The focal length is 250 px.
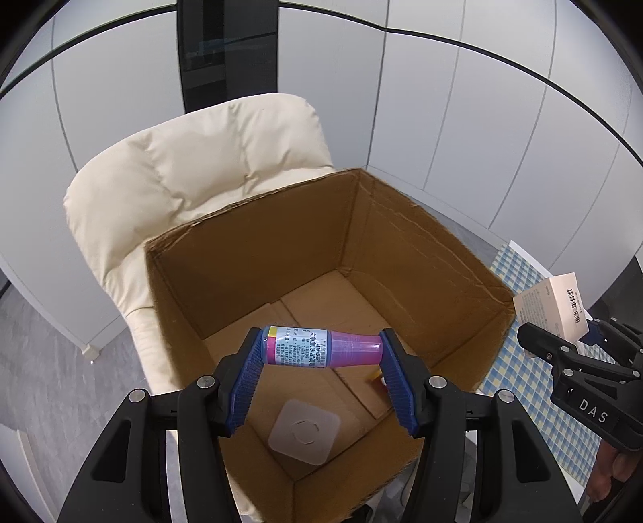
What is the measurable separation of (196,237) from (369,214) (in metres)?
0.243

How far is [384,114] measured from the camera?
1.313 meters

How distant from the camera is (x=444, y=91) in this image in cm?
96.6

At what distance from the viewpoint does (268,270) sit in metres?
0.357

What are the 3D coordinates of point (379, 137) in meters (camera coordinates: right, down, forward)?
(0.400, -0.856, 1.448)

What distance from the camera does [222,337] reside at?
0.367 meters

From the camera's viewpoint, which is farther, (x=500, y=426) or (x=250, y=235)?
(x=250, y=235)

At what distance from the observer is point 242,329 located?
37.9cm

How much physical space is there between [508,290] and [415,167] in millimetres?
1415

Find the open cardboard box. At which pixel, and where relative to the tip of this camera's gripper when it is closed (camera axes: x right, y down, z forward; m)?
(257, 250), offset (-0.079, -0.057, 0.186)

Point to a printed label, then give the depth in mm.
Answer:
(317, 346), 107 mm

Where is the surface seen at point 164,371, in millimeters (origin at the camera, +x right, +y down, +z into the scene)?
(-180, 121, 232)

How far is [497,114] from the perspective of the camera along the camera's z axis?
32.95 inches

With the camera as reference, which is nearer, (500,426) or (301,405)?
(500,426)

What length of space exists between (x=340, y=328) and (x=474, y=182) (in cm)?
128.9

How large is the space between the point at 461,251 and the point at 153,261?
33.4cm

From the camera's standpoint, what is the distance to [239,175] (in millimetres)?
433

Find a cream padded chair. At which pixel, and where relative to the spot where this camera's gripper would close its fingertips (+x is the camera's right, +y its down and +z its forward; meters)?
[193, 169], offset (-0.214, -0.202, 0.233)

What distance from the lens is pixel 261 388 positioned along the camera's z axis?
32.6 cm

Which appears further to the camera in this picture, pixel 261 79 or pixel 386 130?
pixel 386 130
